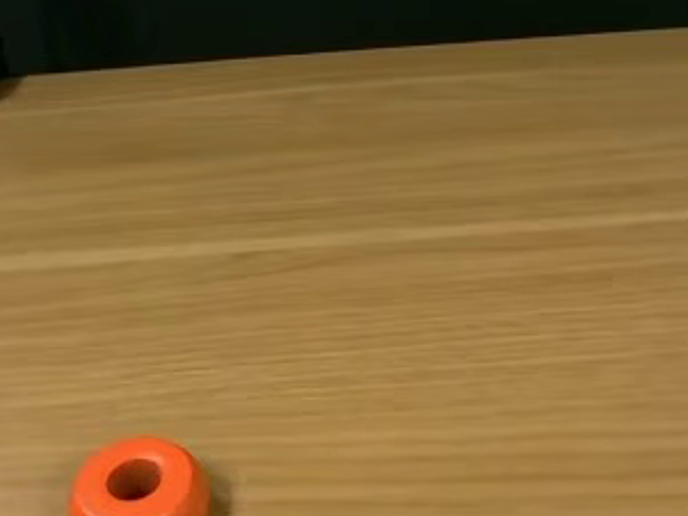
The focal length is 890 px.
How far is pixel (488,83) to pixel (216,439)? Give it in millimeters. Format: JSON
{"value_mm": 329}

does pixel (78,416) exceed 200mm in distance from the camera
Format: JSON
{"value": true}

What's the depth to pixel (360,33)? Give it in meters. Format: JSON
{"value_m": 0.698}

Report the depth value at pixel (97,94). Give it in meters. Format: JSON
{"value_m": 0.574}

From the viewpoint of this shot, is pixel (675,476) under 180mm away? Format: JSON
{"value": false}

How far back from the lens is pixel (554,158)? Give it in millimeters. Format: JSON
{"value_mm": 474}

